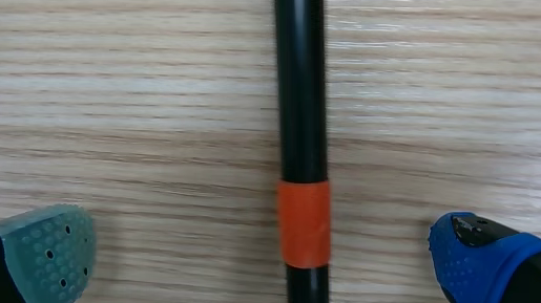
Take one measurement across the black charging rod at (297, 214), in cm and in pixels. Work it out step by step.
Actual size: about 1.2 cm
Edges: (279, 215), (330, 214)
Apparent size = sqrt((330 - 279)^2 + (215 - 214)^2) = 51 px
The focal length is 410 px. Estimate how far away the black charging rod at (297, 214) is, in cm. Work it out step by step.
Distance = focal length * actual size / apparent size = 410 * 1.2 / 51 = 9.6 cm
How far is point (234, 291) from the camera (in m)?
0.142
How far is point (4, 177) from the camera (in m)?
0.129
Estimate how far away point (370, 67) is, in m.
0.112
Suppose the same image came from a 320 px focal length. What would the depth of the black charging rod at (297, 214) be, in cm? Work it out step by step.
Distance = focal length * actual size / apparent size = 320 * 1.2 / 51 = 7.5 cm
